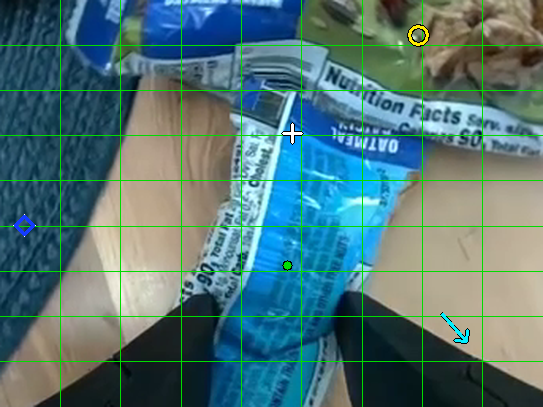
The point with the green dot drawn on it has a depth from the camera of 10.1 cm.
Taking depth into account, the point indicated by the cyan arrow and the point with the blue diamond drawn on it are 10.3 cm apart.
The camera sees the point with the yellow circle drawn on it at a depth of 10.0 cm.
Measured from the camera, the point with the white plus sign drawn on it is 10.5 cm away.
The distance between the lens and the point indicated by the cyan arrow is 11.5 cm.
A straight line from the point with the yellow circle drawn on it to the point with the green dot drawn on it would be 5.0 cm long.
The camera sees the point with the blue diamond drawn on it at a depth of 11.5 cm.
